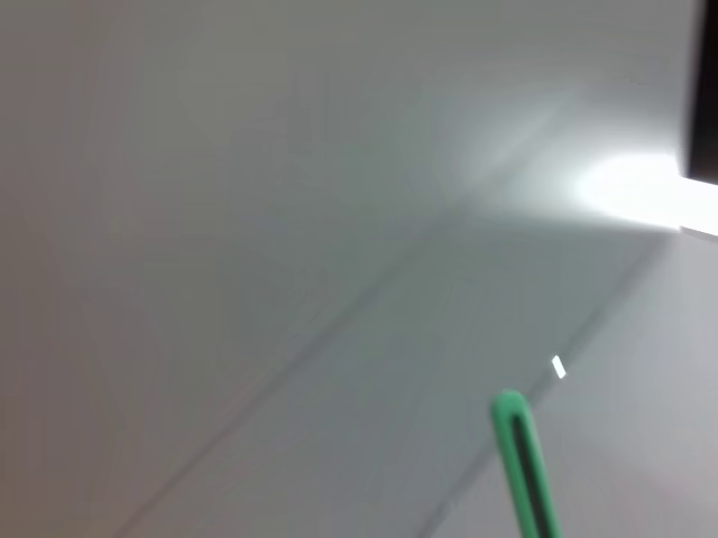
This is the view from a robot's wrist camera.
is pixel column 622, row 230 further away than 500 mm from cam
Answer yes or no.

Yes

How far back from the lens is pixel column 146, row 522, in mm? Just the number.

514

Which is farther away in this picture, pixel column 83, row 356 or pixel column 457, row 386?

pixel column 457, row 386

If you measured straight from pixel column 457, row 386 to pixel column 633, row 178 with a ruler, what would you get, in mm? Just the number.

419

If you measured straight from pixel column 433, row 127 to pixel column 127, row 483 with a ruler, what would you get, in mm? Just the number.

378

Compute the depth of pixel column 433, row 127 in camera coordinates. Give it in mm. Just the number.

602

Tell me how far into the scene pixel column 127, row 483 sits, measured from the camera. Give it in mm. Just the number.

487

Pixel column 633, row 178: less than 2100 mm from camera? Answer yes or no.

Yes

